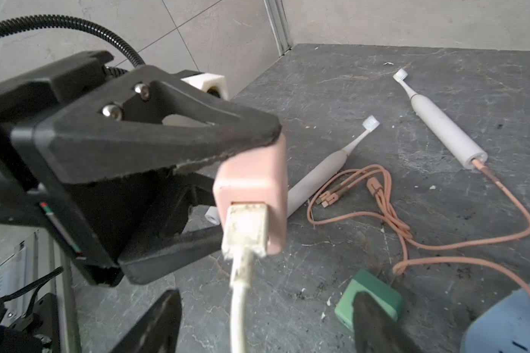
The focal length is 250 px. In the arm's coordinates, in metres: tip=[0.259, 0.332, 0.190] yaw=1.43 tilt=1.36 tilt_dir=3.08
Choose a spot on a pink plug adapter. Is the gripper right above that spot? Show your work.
Pink plug adapter: pixel (251, 180)
Where the gripper would land: (271, 302)
Error right in the picture ≈ 0.005 m (measured parallel to the ground, though from here the point appears left of the landing spot)
Error up in the picture ≈ 0.024 m
Picture right, in the arm's axes = (cos(yaw), sin(yaw)) = (cos(1.43), sin(1.43)) = (0.140, 0.990)
Picture up, in the arm's axes = (-sin(yaw), cos(yaw)) = (-0.990, 0.140)
Move = error right * picture right + error up * picture up = 0.005 * (0.140, 0.990) + 0.024 * (-0.990, 0.140) = (-0.023, 0.008) m
Goal = tip + move = (0.259, 0.332) + (-0.023, 0.008) = (0.236, 0.340) m
Length of the move = sqrt((-0.023)^2 + 0.008^2) = 0.024 m
Lined up (within 0.02 m)? 0.024 >= 0.02, so no
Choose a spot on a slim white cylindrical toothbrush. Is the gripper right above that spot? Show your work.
Slim white cylindrical toothbrush: pixel (458, 142)
Where the gripper would land: (271, 302)
Error right in the picture ≈ 0.181 m
Error up in the picture ≈ 0.200 m
Picture right, in the arm's axes = (cos(yaw), sin(yaw)) = (cos(1.43), sin(1.43)) = (0.140, 0.990)
Picture up, in the arm's axes = (-sin(yaw), cos(yaw)) = (-0.990, 0.140)
Move = error right * picture right + error up * picture up = 0.181 * (0.140, 0.990) + 0.200 * (-0.990, 0.140) = (-0.173, 0.207) m
Goal = tip + move = (0.259, 0.332) + (-0.173, 0.207) = (0.086, 0.539) m
Length of the move = sqrt((-0.173)^2 + 0.207^2) = 0.270 m
Lined up (within 0.02 m)? 0.270 >= 0.02, so no
